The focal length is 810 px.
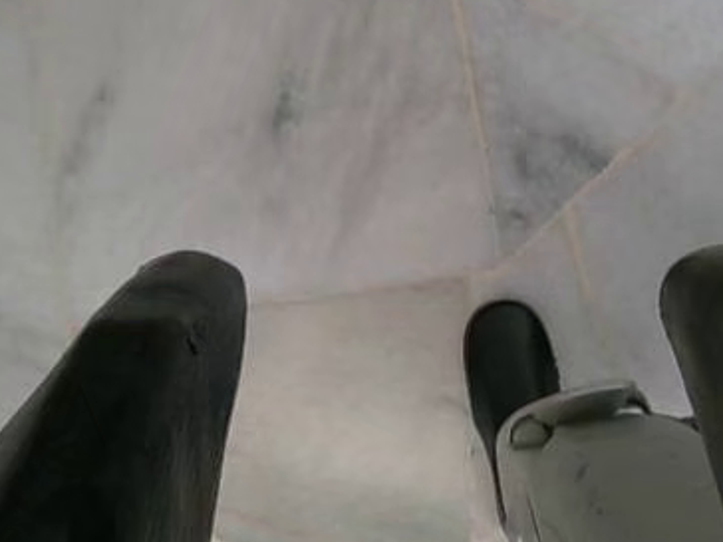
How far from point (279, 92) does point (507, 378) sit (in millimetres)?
293

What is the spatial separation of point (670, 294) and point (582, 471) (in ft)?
0.63

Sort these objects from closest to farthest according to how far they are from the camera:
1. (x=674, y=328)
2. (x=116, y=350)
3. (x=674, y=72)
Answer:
(x=116, y=350), (x=674, y=328), (x=674, y=72)

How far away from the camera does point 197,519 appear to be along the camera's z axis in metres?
0.08

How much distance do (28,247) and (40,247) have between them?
0.036 feet

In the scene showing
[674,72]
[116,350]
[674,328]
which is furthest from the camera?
[674,72]

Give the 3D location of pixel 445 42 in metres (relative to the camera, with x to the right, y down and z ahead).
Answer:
(0.069, -0.184, 0.635)

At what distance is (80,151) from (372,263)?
267 mm

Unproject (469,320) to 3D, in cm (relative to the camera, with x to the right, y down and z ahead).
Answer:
(8.7, 3.9, 63.9)

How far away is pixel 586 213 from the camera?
62.6cm

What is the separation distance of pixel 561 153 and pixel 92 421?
598 millimetres

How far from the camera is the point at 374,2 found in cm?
64.2

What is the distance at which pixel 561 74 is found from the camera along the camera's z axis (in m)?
0.62

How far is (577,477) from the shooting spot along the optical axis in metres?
0.28

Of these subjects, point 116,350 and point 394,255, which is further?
point 394,255

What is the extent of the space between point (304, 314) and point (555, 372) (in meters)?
0.20

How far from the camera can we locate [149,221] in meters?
0.68

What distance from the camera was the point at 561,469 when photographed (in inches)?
11.62

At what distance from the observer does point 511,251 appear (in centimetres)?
63.7

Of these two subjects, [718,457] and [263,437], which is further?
[263,437]

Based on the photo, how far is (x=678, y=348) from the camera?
101 mm

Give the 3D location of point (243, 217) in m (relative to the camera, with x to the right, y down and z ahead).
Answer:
(-0.096, -0.045, 0.670)

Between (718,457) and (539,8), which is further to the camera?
(539,8)
